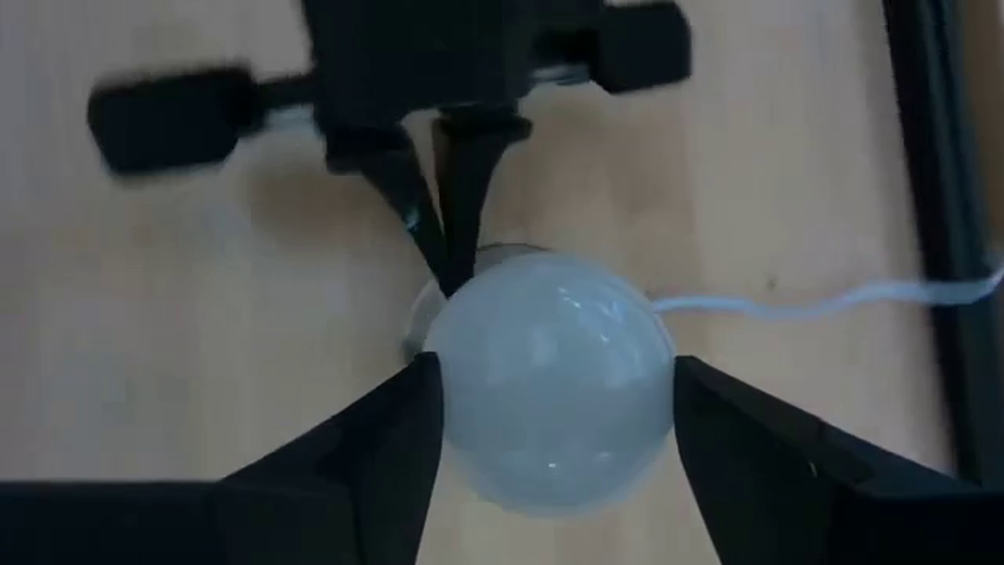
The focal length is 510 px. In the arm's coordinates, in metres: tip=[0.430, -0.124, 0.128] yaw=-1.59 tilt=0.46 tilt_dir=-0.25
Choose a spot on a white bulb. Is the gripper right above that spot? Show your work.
White bulb: at (549, 339)
Going straight down, the gripper lands at: (553, 371)
Error right in the image ~ -0.002 m
Error up in the image ~ 0.007 m
Image right, in the arm's axes = (cos(yaw), sin(yaw)) = (cos(-1.59), sin(-1.59)) = (-0.019, -1.000)
Image up, in the arm's axes = (-sin(yaw), cos(yaw)) = (1.000, -0.019)
Move = error right * image right + error up * image up = -0.002 * (-0.019, -1.000) + 0.007 * (1.000, -0.019) = (0.007, 0.002) m
New position = tip + move = (0.430, -0.124) + (0.007, 0.002) = (0.437, -0.122) m
Length of the move = sqrt(0.007**2 + 0.002**2) = 0.007 m
Lined up (within 0.02 m)? 0.007 < 0.02, so yes
